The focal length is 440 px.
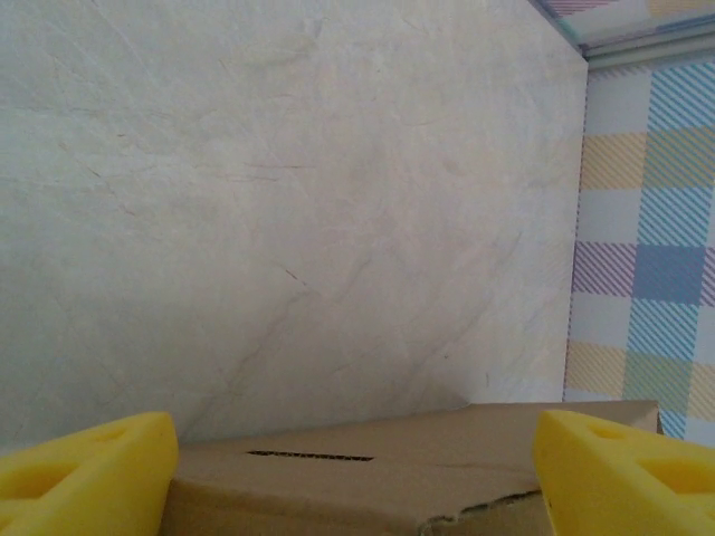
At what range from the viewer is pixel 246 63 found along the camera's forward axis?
8.13 inches

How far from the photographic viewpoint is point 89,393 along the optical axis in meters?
0.168

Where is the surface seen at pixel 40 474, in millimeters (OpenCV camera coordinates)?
(-50, 33, 70)

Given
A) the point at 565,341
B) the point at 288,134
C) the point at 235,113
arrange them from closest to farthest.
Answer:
the point at 235,113
the point at 288,134
the point at 565,341

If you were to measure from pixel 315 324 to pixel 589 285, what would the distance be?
65.1 cm

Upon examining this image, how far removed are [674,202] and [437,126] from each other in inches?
20.99

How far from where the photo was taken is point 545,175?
55.2cm

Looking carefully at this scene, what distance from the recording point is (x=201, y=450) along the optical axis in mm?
181

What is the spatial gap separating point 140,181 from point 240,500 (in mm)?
135

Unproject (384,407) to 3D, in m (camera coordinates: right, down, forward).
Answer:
(0.025, 0.102, 0.323)

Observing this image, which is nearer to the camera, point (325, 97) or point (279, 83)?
point (279, 83)

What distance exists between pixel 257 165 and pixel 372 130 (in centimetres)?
9.7

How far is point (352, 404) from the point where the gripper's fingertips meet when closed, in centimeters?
20.9

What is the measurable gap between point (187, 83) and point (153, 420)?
152 millimetres

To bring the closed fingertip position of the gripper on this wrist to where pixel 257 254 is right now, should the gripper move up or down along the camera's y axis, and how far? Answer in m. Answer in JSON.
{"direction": "up", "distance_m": 0.043}

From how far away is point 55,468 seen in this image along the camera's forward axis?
69 millimetres

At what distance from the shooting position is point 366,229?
0.946 feet

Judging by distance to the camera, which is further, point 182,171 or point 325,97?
point 325,97

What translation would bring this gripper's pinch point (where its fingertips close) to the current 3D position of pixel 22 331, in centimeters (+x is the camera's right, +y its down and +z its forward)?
(-11.4, -1.4, 5.7)

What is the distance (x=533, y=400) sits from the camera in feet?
1.978

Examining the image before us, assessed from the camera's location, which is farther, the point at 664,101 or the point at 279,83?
the point at 664,101

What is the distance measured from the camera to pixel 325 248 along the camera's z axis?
26.0 centimetres

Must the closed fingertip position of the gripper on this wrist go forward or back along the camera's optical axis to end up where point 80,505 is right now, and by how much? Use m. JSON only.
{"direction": "back", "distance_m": 0.030}

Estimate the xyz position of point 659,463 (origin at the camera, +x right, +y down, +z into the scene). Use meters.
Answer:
(0.049, 0.031, 0.069)

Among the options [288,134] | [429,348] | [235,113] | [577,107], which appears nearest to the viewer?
[235,113]

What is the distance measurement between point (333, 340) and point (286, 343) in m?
0.039

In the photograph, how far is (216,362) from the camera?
0.210 m
